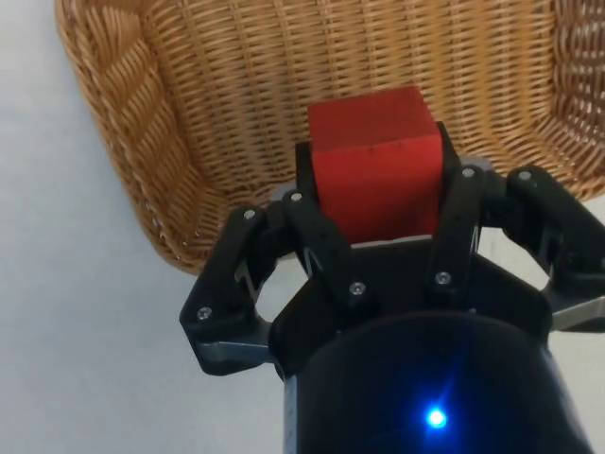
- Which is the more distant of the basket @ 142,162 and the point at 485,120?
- The point at 485,120.
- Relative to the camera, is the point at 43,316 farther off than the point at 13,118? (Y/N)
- Y.
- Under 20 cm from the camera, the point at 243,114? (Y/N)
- N.
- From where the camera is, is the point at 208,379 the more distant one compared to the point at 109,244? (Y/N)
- Y.
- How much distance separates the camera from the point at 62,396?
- 51.1 cm.
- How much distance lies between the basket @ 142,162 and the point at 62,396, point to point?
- 28.6 cm.
